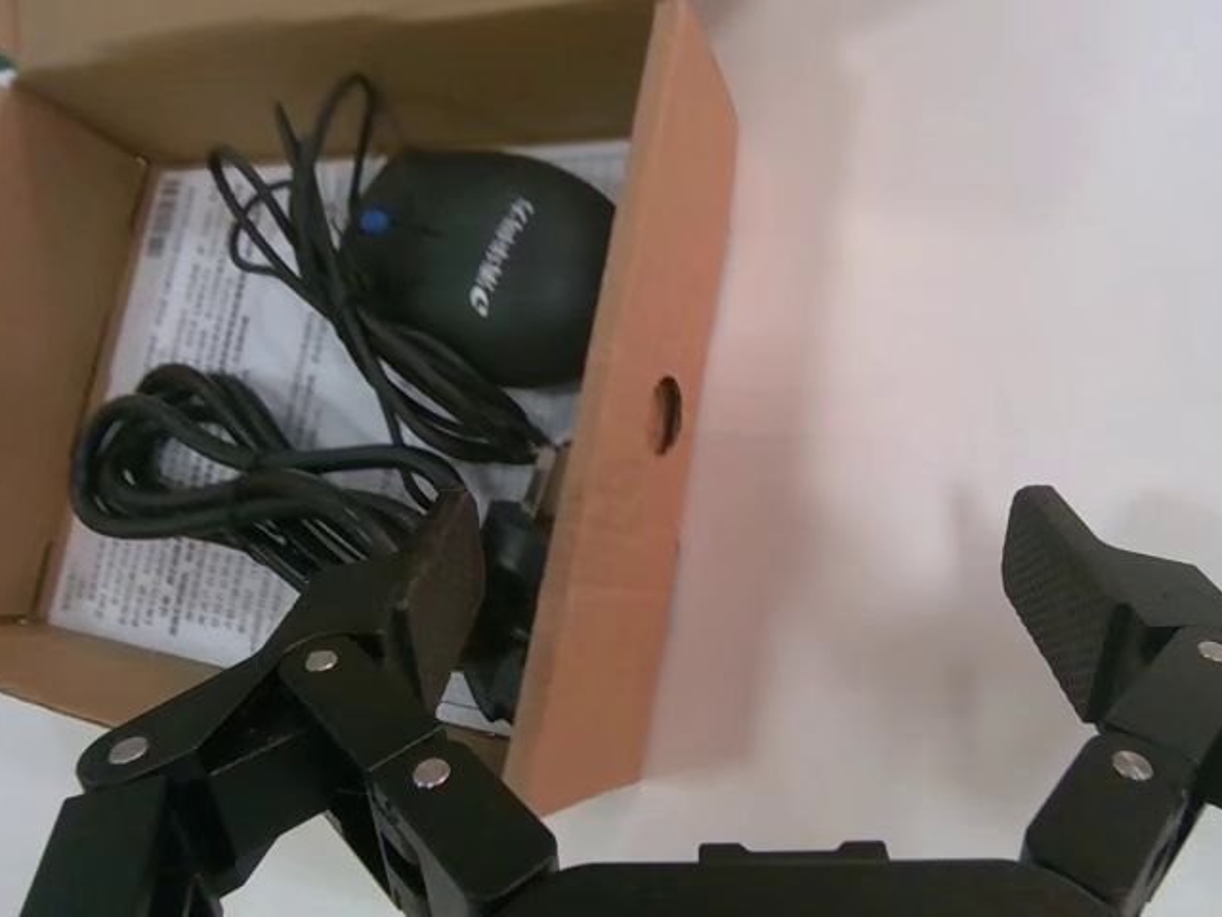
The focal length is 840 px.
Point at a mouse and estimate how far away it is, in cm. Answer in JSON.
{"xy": [476, 237], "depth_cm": 19.9}
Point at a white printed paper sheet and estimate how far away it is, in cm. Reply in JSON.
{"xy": [178, 597], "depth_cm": 25.9}
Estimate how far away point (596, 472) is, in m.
0.164
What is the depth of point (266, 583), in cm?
24.8
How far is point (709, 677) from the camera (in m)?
0.204
